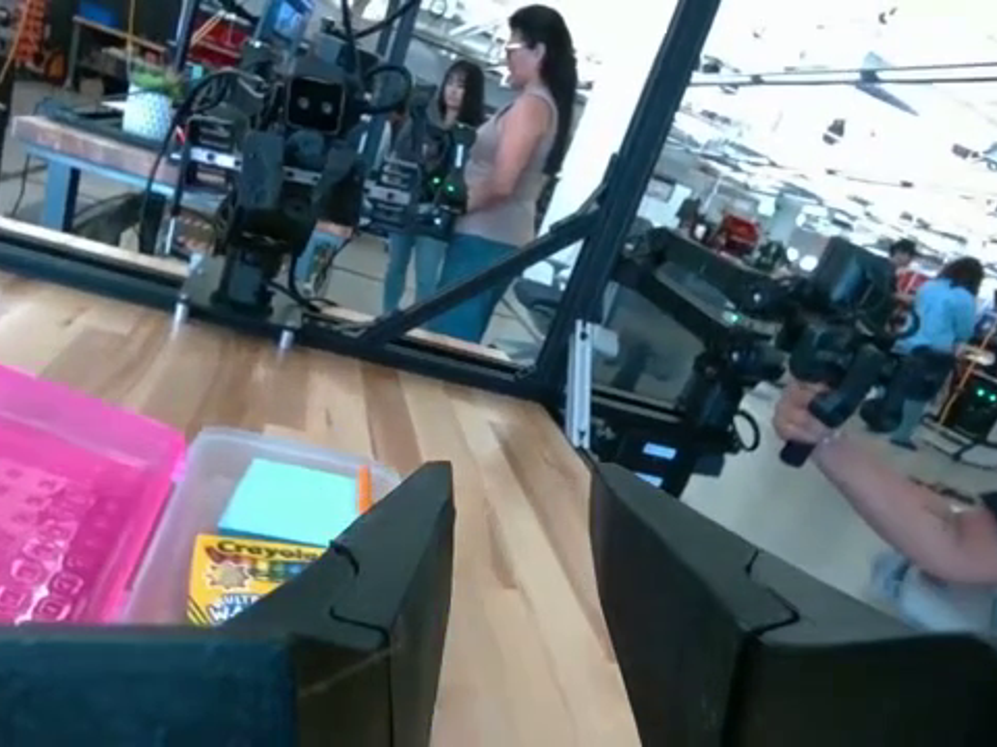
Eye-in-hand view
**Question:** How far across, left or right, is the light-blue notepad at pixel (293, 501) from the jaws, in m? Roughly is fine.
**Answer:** 0.12 metres left.

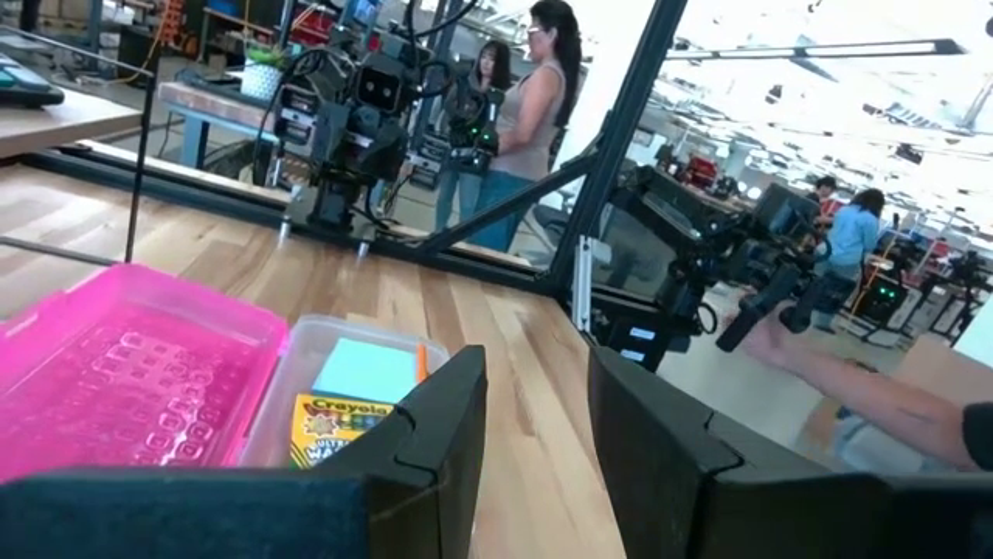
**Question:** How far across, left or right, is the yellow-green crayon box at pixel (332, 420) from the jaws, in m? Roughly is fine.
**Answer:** 0.12 metres left.

